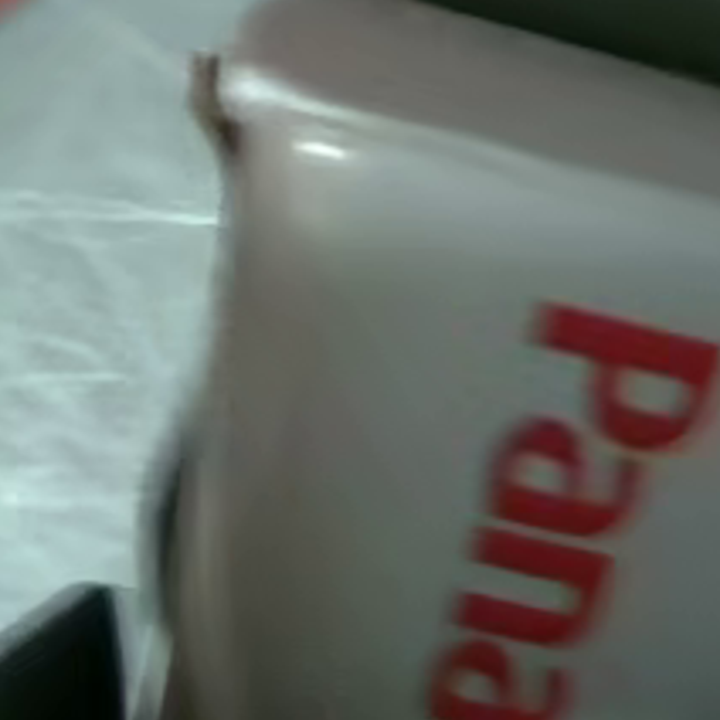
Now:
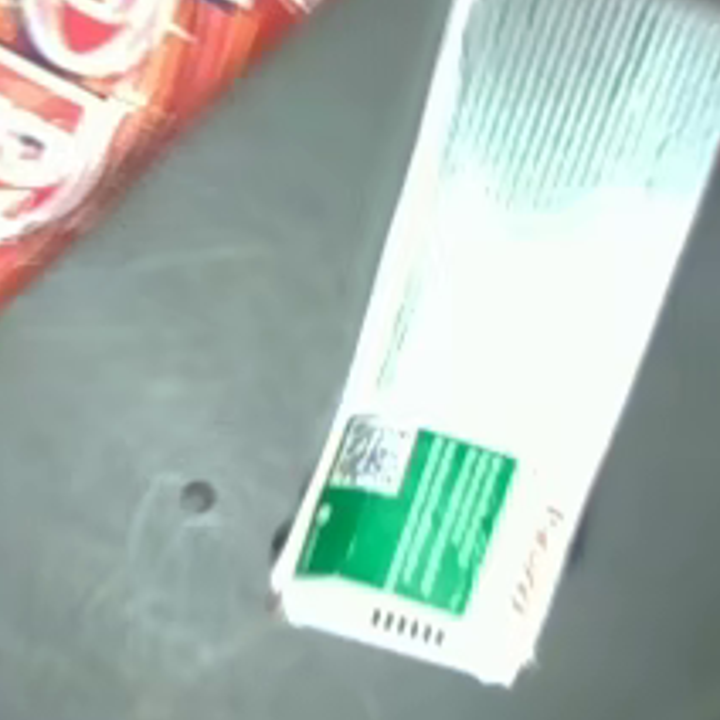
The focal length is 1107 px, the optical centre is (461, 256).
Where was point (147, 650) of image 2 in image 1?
out of view
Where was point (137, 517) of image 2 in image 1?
out of view
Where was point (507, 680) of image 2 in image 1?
out of view
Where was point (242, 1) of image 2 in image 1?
out of view
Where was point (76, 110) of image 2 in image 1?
out of view
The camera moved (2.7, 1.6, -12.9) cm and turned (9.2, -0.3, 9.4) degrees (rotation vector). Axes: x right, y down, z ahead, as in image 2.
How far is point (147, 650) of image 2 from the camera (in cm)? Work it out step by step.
Same point in image 1: out of view, so can't triangulate
Estimated depth ≈ 23.0 cm
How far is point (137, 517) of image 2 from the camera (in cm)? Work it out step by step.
Same point in image 1: out of view, so can't triangulate
Estimated depth ≈ 22.5 cm
